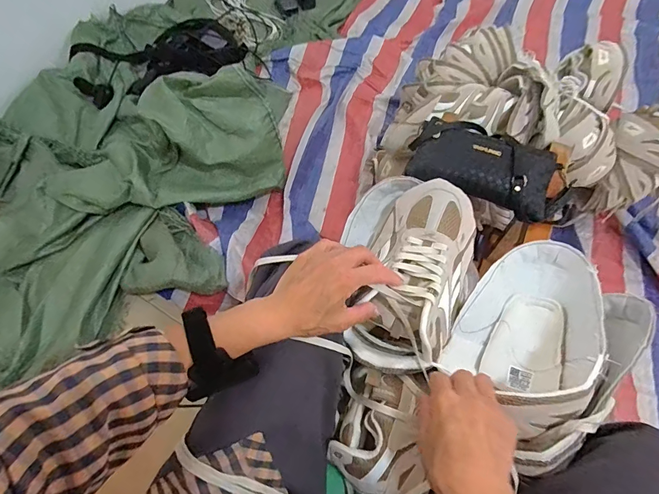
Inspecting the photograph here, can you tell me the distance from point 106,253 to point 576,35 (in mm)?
1545

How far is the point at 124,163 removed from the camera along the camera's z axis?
2.879 ft

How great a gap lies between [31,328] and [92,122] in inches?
23.47

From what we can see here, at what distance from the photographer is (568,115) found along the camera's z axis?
0.726 metres

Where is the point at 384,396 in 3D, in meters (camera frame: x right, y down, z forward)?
(0.060, 0.162, 0.411)

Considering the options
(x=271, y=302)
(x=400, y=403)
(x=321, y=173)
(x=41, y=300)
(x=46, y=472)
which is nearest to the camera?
(x=46, y=472)

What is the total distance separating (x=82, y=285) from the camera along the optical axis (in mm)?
828

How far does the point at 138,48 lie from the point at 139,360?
1.287 metres

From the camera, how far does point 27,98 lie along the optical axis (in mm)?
1046

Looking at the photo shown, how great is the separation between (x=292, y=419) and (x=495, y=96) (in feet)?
2.137

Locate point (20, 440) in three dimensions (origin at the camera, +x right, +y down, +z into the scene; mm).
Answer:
(-192, 121, 237)

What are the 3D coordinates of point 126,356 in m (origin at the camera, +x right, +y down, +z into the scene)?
(-0.157, 0.085, 0.294)

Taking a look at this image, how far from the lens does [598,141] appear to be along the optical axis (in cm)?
71.6

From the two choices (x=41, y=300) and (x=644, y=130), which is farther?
(x=41, y=300)

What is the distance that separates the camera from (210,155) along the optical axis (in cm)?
87.8

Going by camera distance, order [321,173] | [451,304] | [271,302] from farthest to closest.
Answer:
[321,173] > [451,304] > [271,302]

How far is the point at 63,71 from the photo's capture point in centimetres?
108.4

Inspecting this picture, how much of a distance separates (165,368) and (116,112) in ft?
3.361

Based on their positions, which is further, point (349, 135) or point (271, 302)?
point (349, 135)

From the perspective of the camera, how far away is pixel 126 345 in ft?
0.990

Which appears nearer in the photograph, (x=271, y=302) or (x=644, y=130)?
(x=271, y=302)

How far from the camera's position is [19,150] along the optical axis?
0.907m

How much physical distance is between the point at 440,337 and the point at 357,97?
87.6 centimetres
